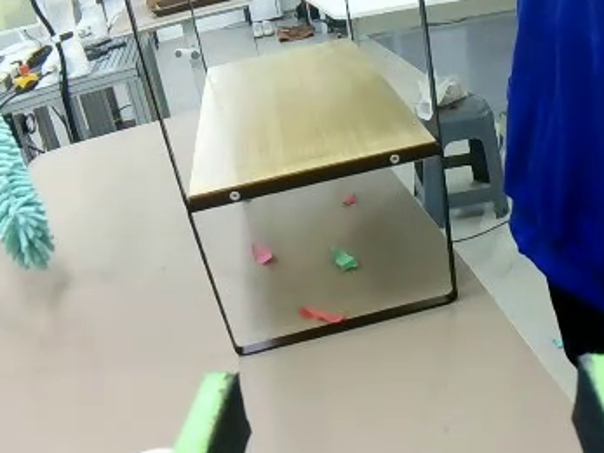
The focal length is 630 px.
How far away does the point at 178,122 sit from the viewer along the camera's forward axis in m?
1.159

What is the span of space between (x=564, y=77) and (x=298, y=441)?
1.440ft

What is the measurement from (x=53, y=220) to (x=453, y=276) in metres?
0.612

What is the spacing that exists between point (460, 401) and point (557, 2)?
1.365 ft

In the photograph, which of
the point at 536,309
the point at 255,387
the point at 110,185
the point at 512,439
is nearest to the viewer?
the point at 512,439

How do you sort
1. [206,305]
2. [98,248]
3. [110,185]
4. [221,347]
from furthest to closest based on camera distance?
1. [110,185]
2. [98,248]
3. [206,305]
4. [221,347]

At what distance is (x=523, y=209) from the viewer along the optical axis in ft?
2.551

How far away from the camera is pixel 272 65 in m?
0.777

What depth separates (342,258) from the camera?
0.661m

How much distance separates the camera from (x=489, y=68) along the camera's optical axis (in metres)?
3.658

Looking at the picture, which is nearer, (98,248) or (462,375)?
(462,375)

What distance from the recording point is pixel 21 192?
70.4 cm

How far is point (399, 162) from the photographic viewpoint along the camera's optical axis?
1.597ft

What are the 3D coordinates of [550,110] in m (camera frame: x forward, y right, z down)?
(0.649, 0.275, -0.129)

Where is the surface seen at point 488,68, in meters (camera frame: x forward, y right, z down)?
(3.665, 1.140, -0.976)

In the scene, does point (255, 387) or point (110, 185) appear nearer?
point (255, 387)

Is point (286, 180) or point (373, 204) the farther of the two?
point (373, 204)

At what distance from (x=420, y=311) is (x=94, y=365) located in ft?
1.047

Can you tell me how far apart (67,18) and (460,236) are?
170.9 cm

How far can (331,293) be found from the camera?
0.613m

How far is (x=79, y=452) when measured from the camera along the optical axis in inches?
19.27

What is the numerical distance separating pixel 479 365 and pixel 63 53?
212.8 cm

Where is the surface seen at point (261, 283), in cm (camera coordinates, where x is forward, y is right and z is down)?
(65.3, -4.2, 5.9)
